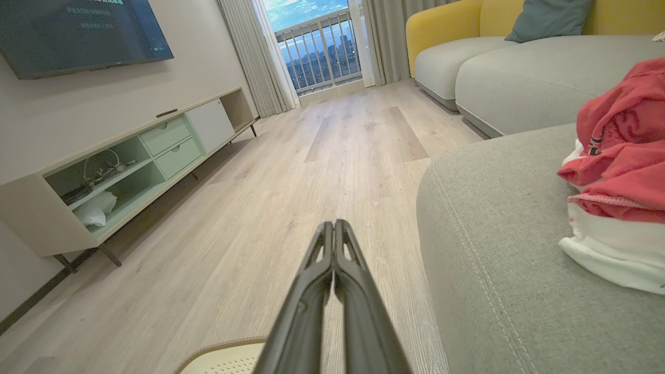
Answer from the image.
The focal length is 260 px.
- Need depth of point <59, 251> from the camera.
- It's about 1.075 meters away.
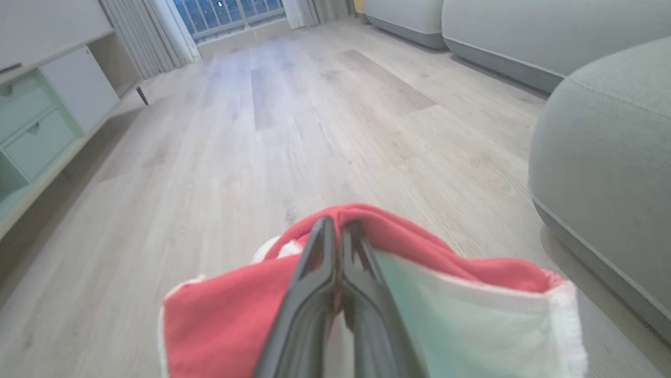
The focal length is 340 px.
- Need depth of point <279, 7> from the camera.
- It's about 3.409 meters away.
